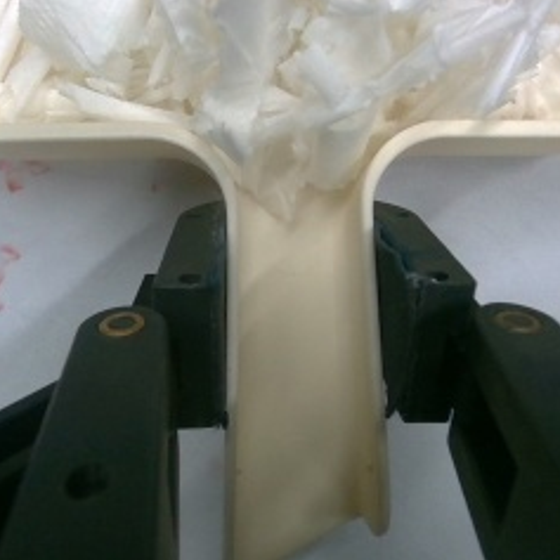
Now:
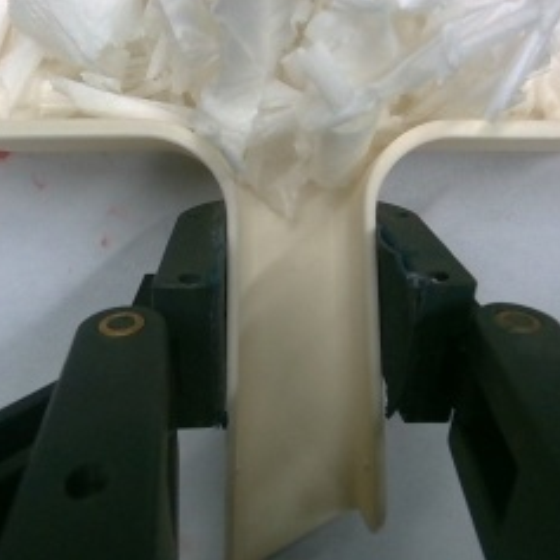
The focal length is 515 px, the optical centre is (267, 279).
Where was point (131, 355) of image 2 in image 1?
on the gripper
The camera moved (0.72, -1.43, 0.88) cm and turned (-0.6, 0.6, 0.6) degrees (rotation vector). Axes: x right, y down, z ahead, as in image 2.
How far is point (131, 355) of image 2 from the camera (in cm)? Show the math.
Match in image 1: it moves with the camera, so can't triangulate
Depth by eye: about 6.7 cm
